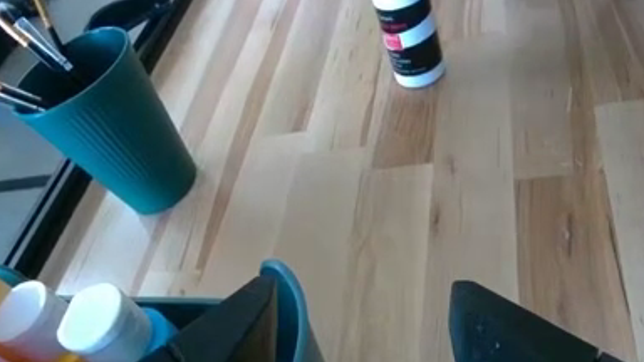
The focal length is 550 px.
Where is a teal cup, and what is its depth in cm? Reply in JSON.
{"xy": [106, 124], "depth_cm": 31.4}
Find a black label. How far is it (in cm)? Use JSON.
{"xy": [416, 61], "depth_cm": 34.9}
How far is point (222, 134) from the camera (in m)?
0.412
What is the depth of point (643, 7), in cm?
33.7
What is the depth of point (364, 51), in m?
0.414
